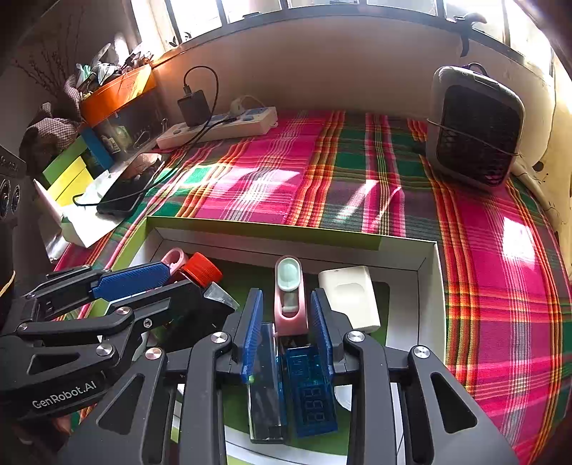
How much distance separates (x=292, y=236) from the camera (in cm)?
14.8

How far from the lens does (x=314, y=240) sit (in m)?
0.144

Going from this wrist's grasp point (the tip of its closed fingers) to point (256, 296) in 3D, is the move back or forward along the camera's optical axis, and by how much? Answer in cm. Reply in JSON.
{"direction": "back", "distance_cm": 1.9}

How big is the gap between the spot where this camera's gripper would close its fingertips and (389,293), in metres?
0.071

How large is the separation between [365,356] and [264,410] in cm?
7.3

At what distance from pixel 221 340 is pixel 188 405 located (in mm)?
33

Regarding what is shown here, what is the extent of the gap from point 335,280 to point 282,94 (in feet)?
1.328

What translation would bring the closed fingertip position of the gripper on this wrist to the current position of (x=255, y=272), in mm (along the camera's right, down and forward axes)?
(-24, -12, 36)

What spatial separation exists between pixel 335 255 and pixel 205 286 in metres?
0.092

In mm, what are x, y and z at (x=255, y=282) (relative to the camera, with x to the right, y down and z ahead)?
(-22, 31, 160)

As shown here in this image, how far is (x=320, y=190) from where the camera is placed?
212mm

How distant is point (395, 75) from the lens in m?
0.264

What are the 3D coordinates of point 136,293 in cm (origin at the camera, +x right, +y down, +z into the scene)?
(-10.3, 3.7, 12.4)

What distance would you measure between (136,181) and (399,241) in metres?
0.357

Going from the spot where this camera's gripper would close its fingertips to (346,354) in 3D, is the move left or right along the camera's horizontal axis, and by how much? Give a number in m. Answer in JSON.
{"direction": "right", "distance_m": 0.022}

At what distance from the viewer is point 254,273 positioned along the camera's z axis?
0.165m

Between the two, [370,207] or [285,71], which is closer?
[370,207]

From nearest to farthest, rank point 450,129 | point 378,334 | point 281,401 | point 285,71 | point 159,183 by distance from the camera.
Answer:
point 281,401 → point 378,334 → point 450,129 → point 159,183 → point 285,71

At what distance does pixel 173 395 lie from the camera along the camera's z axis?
55 mm

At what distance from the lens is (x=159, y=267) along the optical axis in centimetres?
13.7

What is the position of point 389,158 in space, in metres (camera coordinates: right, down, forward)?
(0.130, -0.101, 0.237)

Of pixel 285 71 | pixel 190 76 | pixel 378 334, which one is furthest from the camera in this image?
pixel 190 76

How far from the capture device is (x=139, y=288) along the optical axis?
4.95 inches

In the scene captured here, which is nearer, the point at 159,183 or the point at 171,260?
the point at 171,260

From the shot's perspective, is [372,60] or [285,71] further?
[285,71]

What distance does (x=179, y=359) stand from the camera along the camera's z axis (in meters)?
0.067

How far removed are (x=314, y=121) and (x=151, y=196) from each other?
0.284m
